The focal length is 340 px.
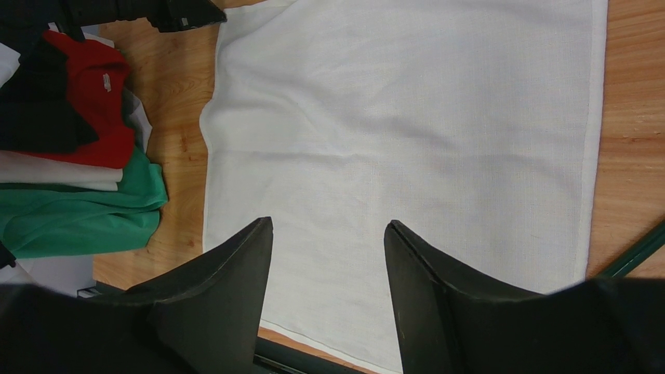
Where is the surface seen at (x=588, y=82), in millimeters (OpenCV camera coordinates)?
(218, -87, 278)

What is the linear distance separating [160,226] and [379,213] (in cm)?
42.9

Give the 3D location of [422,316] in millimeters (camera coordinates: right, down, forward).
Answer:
(24, 33, 85)

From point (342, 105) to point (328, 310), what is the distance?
0.824ft

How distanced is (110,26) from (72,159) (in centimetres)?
38.2

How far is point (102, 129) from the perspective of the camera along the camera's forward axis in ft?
1.775

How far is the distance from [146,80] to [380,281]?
572 mm

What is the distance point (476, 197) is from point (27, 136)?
1.799 ft

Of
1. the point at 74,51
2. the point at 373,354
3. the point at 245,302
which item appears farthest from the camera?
the point at 74,51

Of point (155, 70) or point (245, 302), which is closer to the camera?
point (245, 302)

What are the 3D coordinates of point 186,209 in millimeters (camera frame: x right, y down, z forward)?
(-240, 39, 564)

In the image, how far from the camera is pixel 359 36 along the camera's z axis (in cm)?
39.3

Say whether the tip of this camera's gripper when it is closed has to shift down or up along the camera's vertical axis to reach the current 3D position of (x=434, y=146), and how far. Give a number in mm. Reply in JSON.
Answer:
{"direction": "up", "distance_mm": 58}

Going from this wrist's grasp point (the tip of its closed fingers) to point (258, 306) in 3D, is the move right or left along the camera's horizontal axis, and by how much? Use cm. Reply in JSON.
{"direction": "left", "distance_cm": 2.5}

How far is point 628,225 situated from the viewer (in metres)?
0.264

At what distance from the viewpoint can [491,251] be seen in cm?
31.6

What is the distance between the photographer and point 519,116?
12.00 inches

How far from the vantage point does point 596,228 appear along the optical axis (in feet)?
0.901

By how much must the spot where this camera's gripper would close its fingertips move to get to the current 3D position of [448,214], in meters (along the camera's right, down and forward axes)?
(0.122, 0.012, 0.189)

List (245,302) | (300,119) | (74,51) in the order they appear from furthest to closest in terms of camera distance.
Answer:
1. (74,51)
2. (300,119)
3. (245,302)

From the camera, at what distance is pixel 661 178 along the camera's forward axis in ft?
0.835

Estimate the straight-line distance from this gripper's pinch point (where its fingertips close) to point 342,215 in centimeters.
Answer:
25.5

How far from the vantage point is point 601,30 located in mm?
274

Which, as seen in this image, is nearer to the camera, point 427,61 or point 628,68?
point 628,68

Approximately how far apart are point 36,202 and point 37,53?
8.45 inches

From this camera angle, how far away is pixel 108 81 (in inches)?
22.90

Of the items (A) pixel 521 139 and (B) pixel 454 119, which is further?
(B) pixel 454 119
